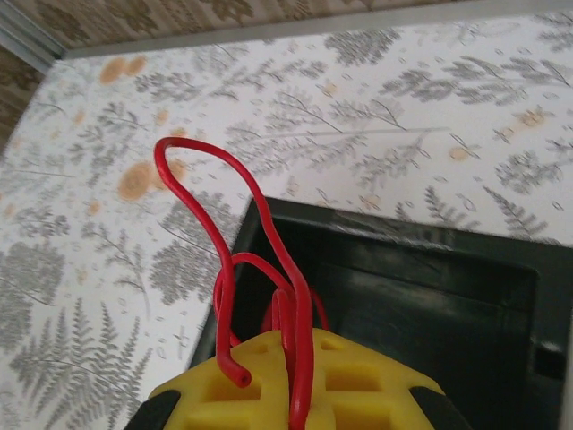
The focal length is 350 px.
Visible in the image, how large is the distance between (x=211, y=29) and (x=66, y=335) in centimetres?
33.8

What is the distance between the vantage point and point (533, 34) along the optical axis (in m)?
0.213

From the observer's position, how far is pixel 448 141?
21.1 cm

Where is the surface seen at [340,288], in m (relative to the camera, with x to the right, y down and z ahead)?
(0.030, 0.042, 0.203)

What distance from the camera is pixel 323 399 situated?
0.060 metres

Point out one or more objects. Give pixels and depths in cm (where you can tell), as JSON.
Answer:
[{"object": "red cable", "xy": [227, 270]}, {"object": "black bin", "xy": [376, 226], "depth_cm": 12.9}]

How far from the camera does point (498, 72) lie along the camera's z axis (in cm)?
21.4

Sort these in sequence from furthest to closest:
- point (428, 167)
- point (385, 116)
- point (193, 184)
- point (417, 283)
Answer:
point (193, 184), point (385, 116), point (428, 167), point (417, 283)

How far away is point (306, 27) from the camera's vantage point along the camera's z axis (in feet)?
1.046

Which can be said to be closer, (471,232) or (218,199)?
(471,232)

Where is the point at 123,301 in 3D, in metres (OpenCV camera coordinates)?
(-0.131, 0.068, 0.273)

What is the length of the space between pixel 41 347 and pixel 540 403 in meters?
0.347

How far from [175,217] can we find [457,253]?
0.223 m

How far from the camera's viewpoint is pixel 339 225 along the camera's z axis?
0.135 meters

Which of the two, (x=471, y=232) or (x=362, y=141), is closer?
(x=471, y=232)

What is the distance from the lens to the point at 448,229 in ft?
0.386

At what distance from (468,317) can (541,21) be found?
0.619ft

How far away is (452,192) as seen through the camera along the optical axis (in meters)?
0.199
